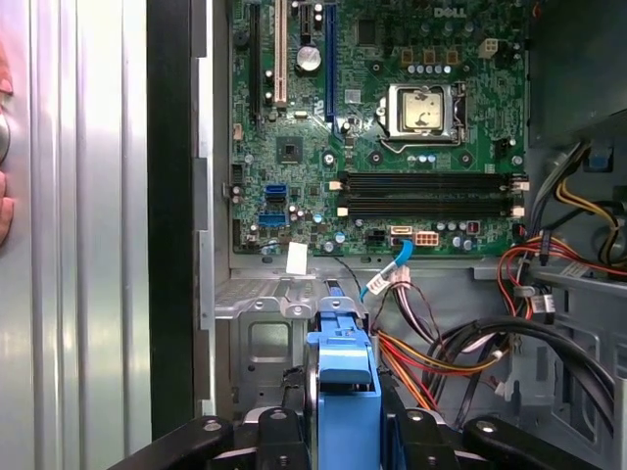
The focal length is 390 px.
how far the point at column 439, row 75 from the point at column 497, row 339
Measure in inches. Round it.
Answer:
My estimate is 9 inches.
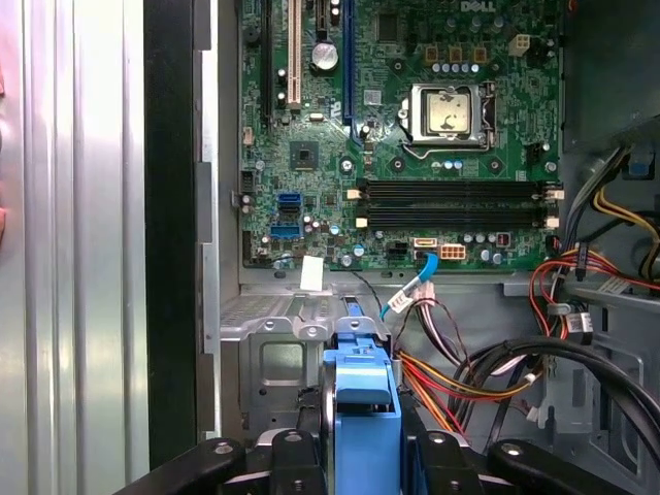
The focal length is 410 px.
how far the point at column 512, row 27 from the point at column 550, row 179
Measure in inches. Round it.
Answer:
My estimate is 5 inches.
